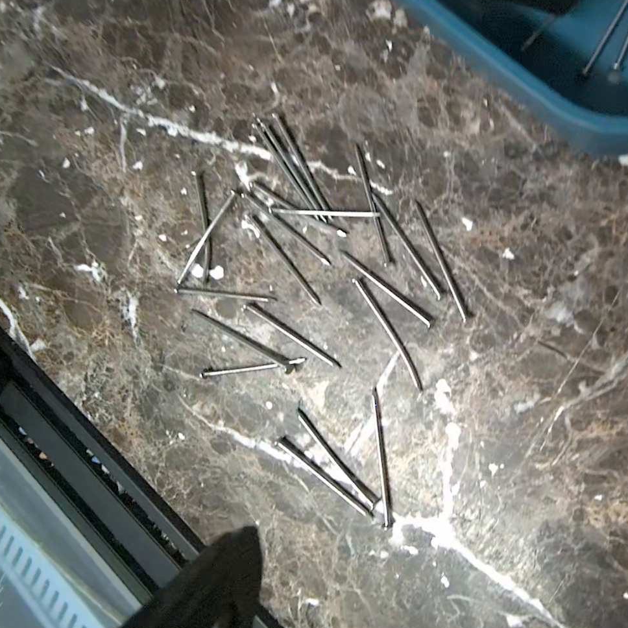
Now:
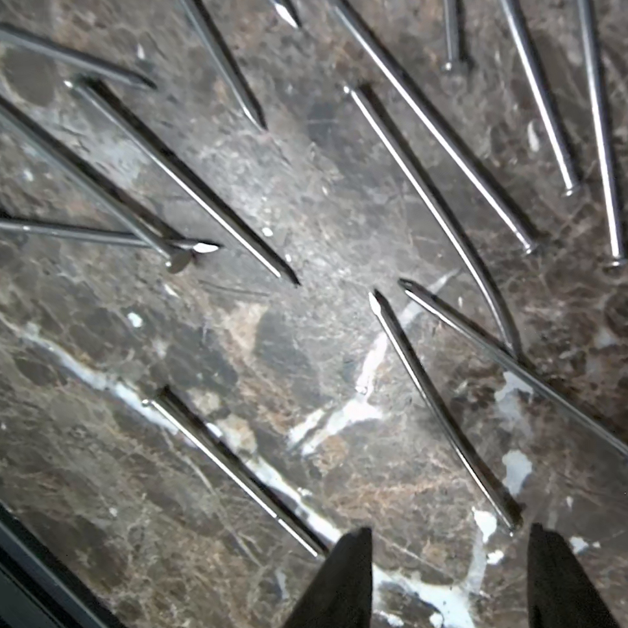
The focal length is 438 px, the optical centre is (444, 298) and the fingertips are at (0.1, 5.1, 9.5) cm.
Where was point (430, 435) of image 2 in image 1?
[410, 426]
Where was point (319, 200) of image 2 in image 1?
[345, 327]
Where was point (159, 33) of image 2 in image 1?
[278, 279]
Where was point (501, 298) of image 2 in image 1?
[425, 350]
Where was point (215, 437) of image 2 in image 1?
[309, 458]
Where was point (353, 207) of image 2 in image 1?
[359, 327]
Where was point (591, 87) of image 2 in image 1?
[438, 257]
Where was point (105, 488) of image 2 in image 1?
[253, 508]
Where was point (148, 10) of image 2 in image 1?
[274, 271]
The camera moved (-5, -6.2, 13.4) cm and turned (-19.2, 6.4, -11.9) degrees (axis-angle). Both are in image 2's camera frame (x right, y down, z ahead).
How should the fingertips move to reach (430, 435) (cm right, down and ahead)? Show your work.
Match in image 1: (410, 426)
Lens distortion: small
With the camera's turn undone = (410, 426) rotated by (19.2, -6.4, 11.9) degrees = (352, 263)
Parallax in y = 263 - 435 = -172 px
Pixels from centre = 263 - 298 = -35 px
Depth = (focal length × move down - pixels from centre × move ahead) / parallax = (438 × (-6.2) - (-35) × 13.4) / (-172) = (-2715.6 - (-469)) / (-172) = -2246.6 / (-172) = 13.1 cm
Right of the camera ≈ -0.4 cm
Down from the camera ≈ 3.8 cm
Offset = (right, down, depth) - fingertips = (-0.4, 3.8, 13.1) - (0.1, 5.1, 9.5) = (-0.5, -1.3, 3.6) cm
Between the fingers? no
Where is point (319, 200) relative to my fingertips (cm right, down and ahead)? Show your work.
Match in image 1: (345, 327)
Lens distortion: small, but non-square pixels can throw off triangulation
Depth by eye ≈ 11.4 cm
Right of the camera ≈ -3.3 cm
Down from the camera ≈ -2.4 cm
Offset = (right, down, depth) - fingertips = (-3.3, -2.4, 11.4) - (0.1, 5.1, 9.5) = (-3.4, -7.5, 1.9) cm
Between the fingers? no
